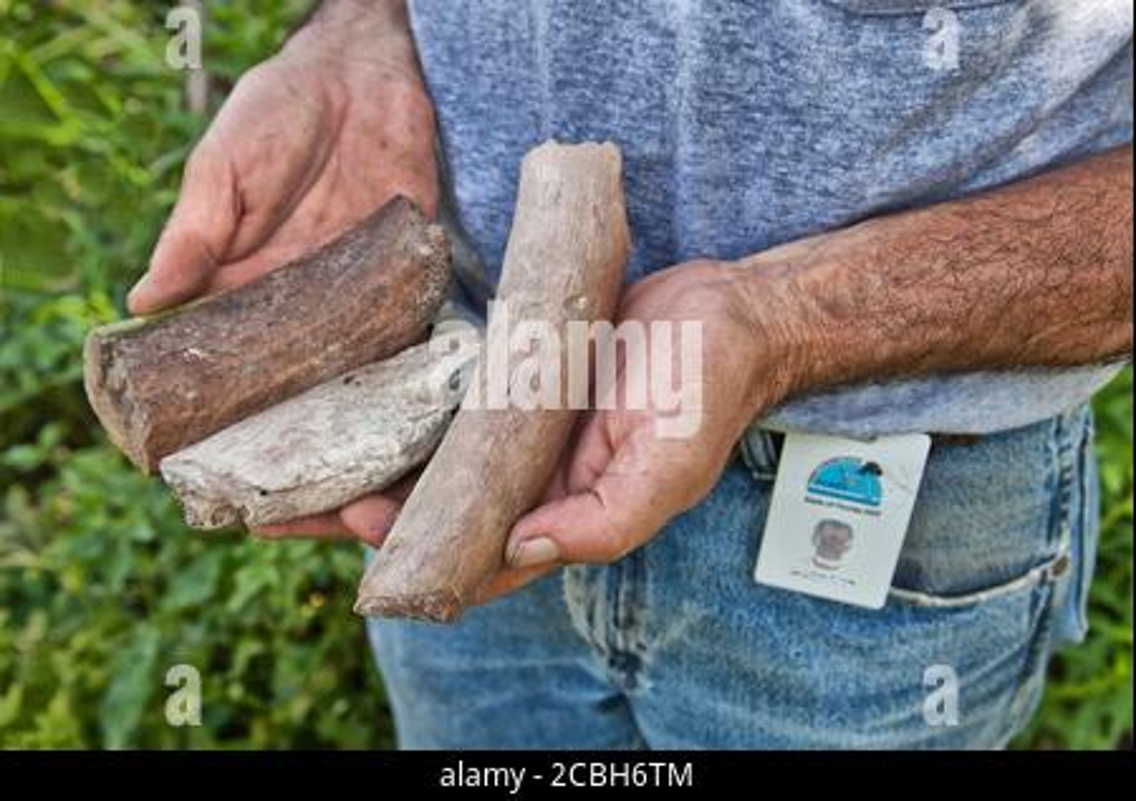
What depth would a depth sensor at the camera report for the id badge (mm)? Use a full sentence.
=> The id badge appears at a camera distance of 914 millimetres.
In this picture, how far from the camera is the spot at <1003, 539> (mm)? Use a full sentence.
=> The spot at <1003, 539> appears at a camera distance of 927 millimetres.
What depth does the camera see the blue jeans at (mm)? Use a full sentence.
=> Measured from the camera, the blue jeans is 944 millimetres away.
How much distance separates the camera from the spot at <751, 157> (mm)? Use a full sentence.
=> Relative to the camera, the spot at <751, 157> sits at a depth of 869 millimetres.
Distance of the spot at <862, 337> from the lens (mm)? Use a full sentence.
=> The estimated depth of the spot at <862, 337> from the camera is 860 millimetres.
